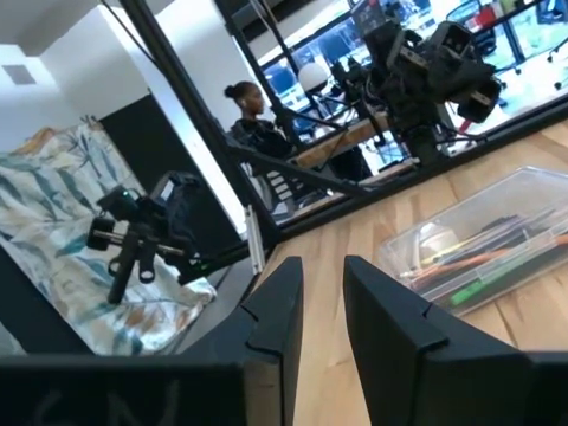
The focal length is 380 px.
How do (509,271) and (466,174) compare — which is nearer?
(509,271)

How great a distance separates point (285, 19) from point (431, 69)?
3.256m

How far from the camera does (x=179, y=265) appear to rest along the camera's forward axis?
0.964 metres

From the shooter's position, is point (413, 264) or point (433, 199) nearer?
point (413, 264)

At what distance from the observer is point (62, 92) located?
3754 mm

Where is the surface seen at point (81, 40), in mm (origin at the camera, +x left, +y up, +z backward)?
(1890, 1608, -3618)

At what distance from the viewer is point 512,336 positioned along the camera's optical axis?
31.2 cm

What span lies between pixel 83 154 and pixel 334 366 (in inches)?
142.04

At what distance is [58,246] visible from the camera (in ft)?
9.622

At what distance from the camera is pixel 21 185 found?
2886 mm

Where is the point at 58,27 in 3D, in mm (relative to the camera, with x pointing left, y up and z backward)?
(2060, 1696, -3550)

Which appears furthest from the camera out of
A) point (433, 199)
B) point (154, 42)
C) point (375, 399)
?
point (154, 42)

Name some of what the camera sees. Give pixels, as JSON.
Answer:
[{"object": "person", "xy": [249, 113]}, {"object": "school supplies", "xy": [483, 265]}]

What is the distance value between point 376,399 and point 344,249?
570mm

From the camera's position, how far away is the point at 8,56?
11.179 feet

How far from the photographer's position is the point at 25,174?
2940 mm

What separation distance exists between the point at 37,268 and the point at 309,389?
9.680 feet

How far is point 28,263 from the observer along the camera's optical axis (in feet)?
8.883
